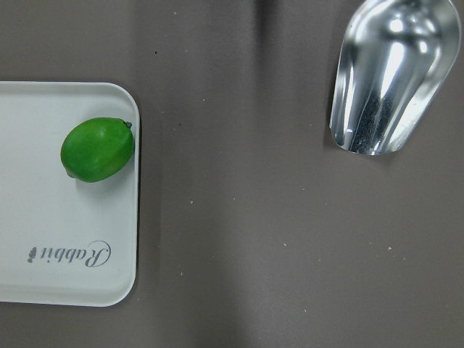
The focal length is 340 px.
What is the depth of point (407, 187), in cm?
33.3
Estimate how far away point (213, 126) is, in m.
0.339
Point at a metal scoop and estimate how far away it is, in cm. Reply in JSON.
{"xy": [400, 48], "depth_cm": 29.6}
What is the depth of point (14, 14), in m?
0.344
